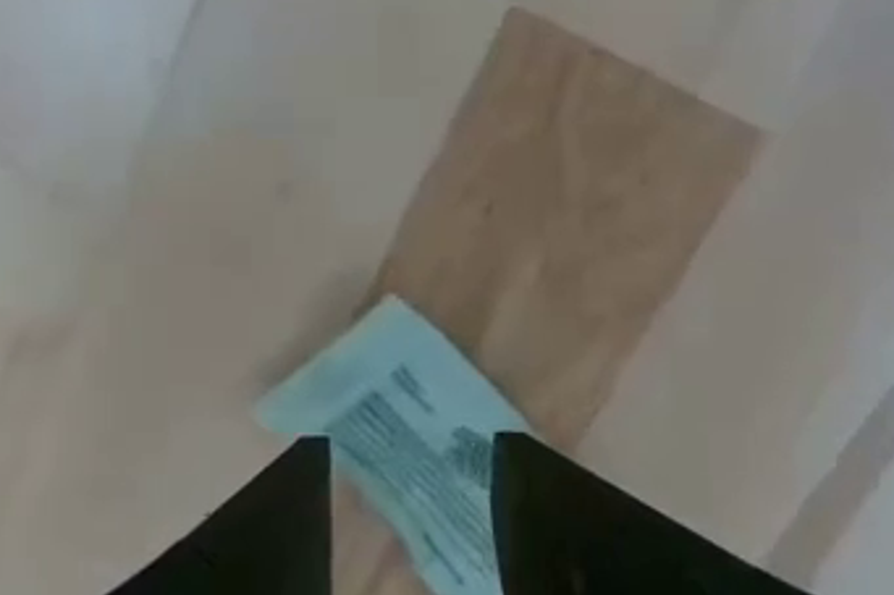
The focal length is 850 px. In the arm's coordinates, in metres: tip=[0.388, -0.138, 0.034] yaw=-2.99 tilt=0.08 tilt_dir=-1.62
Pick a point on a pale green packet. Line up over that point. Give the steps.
Pale green packet: pixel (391, 394)
Spot straight below the gripper: (397, 372)
Gap right in the image ~ -0.001 m
Gap up in the image ~ -0.004 m
Image right, in the arm's axes = (cos(yaw), sin(yaw)) = (cos(-2.99), sin(-2.99)) = (-0.989, -0.151)
Image up, in the arm's axes = (-sin(yaw), cos(yaw)) = (0.151, -0.989)
Move = gap right * image right + gap up * image up = -0.001 * (-0.989, -0.151) + (-0.004) * (0.151, -0.989) = (0.000, 0.004) m
Goal = tip + move = (0.388, -0.138) + (0.000, 0.004) = (0.388, -0.134) m
Length of the move = sqrt(0.000**2 + 0.004**2) = 0.004 m
Lined up already (within 0.02 m)? 0.004 < 0.02, so yes
